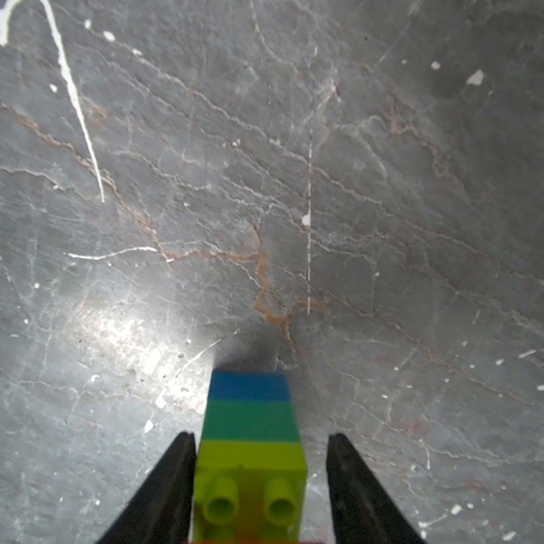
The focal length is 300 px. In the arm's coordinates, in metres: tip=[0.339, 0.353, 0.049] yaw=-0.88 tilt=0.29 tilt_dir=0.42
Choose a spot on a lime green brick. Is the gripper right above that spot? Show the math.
Lime green brick: pixel (251, 459)
Spot straight below the gripper: (269, 446)
Gap right in the picture ≈ -0.005 m
Gap up in the picture ≈ 0.004 m
Picture right, in the arm's axes = (cos(yaw), sin(yaw)) = (cos(-0.88), sin(-0.88)) = (0.637, -0.771)
Picture up, in the arm's axes = (-sin(yaw), cos(yaw)) = (0.771, 0.637)
Move = gap right · picture right + gap up · picture up = -0.005 · (0.637, -0.771) + 0.004 · (0.771, 0.637) = (0.000, 0.006) m
Goal = tip + move = (0.339, 0.353) + (0.000, 0.006) = (0.339, 0.359) m
Length of the move = √(0.000² + 0.006²) = 0.006 m
Lined up (within 0.02 m)? 0.006 < 0.02, so yes
